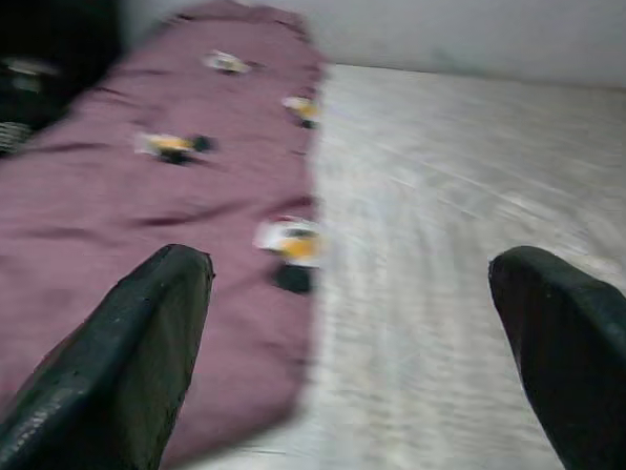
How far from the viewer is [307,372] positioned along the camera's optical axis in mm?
386

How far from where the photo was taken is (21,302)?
1.324ft

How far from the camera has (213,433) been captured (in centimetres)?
31.6

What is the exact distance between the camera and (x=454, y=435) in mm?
353

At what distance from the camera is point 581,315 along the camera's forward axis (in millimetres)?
69

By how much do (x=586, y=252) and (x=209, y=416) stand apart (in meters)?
0.54

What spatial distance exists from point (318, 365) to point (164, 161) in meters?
0.43

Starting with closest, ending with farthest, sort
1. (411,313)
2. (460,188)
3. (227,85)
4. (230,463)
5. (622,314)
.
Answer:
(622,314)
(230,463)
(411,313)
(460,188)
(227,85)

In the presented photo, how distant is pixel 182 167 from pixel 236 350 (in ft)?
1.28

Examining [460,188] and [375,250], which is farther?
[460,188]

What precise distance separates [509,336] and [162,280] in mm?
76

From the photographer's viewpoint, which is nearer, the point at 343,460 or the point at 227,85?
the point at 343,460

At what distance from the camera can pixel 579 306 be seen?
2.74 inches

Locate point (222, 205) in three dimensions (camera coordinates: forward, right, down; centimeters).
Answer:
(56.2, -11.8, -3.8)

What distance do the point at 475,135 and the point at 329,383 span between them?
0.72 meters

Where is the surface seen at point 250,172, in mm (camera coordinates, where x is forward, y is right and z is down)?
(649, -94, -94)

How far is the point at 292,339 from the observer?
1.317 feet

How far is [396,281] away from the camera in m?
0.51

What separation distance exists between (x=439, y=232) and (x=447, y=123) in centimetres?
45.5

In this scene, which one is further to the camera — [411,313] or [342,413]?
[411,313]

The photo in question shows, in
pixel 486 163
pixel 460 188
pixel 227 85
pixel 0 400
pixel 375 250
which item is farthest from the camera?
pixel 227 85

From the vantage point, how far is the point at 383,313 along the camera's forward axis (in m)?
0.46

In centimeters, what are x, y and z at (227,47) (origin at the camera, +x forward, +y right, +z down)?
(110.8, -22.1, -48.3)
